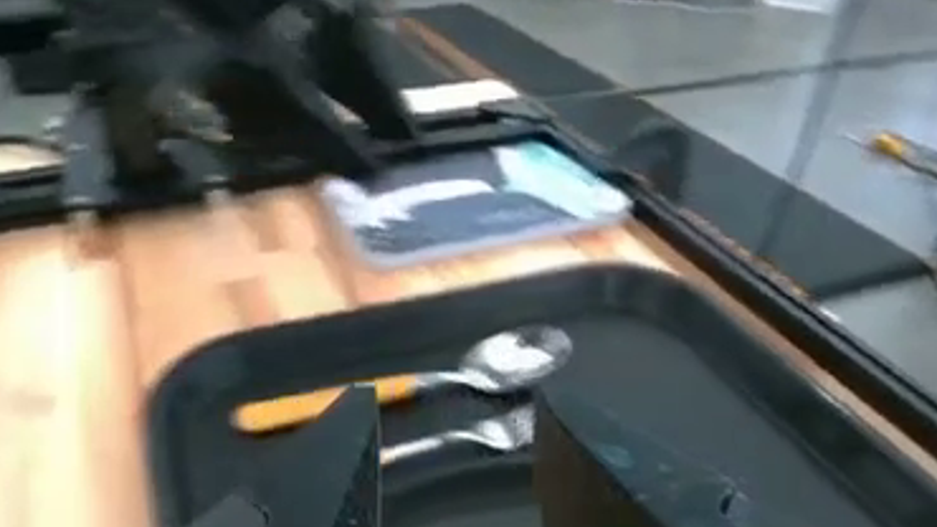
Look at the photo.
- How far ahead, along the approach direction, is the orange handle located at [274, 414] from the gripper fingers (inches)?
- About 12.2 inches.
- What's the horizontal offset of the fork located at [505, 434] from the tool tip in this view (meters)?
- Right by 0.054 meters.
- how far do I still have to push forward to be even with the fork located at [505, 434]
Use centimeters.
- About 29.8 centimeters.
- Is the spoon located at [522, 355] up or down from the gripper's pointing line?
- Down.
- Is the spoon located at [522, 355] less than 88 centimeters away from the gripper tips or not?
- Yes.
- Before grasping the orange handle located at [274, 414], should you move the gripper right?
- No.
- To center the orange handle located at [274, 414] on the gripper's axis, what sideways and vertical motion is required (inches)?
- Left by 2.9 inches and down by 7.1 inches.
